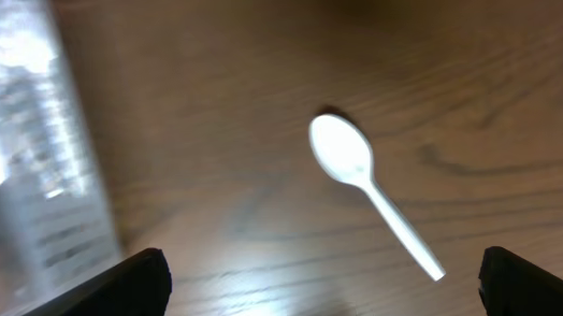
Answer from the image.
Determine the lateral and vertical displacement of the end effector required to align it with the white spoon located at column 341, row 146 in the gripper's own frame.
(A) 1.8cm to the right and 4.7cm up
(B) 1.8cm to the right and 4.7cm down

(B)

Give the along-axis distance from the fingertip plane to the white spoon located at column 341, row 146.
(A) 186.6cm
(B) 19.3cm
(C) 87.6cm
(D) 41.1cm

(B)

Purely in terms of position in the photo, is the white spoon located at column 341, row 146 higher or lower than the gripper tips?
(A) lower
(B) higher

(B)

